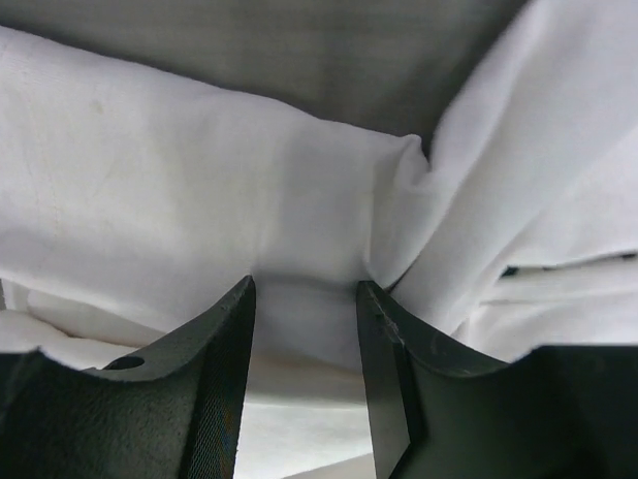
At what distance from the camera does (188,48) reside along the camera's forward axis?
0.385 feet

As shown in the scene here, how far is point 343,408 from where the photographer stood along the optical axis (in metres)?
0.150

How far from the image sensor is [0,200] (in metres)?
0.135

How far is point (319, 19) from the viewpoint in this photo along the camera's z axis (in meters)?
0.112

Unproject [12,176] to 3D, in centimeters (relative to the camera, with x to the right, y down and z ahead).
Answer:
(-10.1, -2.1, 13.2)

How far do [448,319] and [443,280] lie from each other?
0.052 feet

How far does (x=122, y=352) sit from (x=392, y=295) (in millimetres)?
104

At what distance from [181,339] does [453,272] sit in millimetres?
84

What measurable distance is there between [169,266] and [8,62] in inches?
3.02

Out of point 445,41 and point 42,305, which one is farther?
point 42,305

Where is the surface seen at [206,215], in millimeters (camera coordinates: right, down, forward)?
(-37, -8, 135)

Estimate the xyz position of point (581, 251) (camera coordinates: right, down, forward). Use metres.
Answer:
(0.084, 0.004, 0.129)

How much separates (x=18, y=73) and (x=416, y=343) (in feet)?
0.442

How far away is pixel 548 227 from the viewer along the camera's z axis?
0.127m

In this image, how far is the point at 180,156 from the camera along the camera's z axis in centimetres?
12.7

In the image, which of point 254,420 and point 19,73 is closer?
point 19,73

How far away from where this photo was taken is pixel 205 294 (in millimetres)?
145

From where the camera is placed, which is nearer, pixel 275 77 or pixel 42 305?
pixel 275 77

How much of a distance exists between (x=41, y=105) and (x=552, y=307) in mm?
179

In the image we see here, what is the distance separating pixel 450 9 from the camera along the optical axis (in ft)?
0.359

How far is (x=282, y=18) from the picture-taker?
0.369 ft
